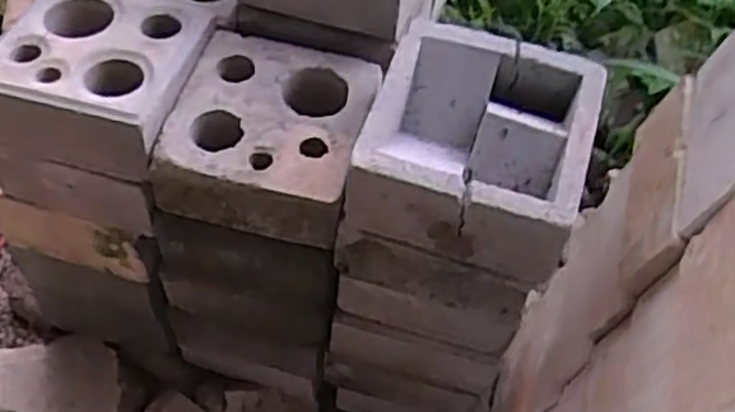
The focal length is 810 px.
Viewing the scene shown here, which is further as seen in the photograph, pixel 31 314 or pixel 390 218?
pixel 31 314

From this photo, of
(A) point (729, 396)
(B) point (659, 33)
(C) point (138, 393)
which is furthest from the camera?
(B) point (659, 33)

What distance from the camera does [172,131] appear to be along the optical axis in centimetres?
82.8

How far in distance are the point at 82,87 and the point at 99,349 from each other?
480 millimetres

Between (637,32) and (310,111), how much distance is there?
1.097 metres

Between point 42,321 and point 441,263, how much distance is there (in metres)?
0.685

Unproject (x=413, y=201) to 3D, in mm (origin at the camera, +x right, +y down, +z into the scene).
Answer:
(41, -4, 719)

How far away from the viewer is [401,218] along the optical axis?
746 mm

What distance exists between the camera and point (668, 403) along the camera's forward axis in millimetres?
609

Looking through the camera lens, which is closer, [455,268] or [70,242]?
[455,268]

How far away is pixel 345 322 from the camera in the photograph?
937mm

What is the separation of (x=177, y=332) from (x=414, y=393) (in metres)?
0.322

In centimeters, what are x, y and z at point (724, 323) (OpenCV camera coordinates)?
(24.9, 8.2, 56.9)

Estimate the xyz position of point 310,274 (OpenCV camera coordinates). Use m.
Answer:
(-0.063, 0.075, 0.882)

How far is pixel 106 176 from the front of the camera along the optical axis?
851 millimetres

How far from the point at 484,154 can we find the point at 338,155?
151 millimetres

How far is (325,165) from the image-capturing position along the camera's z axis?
81.7 centimetres

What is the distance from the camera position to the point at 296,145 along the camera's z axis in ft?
2.702

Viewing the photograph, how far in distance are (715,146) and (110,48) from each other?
597mm

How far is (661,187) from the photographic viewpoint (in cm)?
77.1

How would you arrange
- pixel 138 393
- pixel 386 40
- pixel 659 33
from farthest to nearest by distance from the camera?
pixel 659 33 > pixel 138 393 > pixel 386 40

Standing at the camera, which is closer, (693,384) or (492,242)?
(693,384)

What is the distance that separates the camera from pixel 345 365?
1022 mm
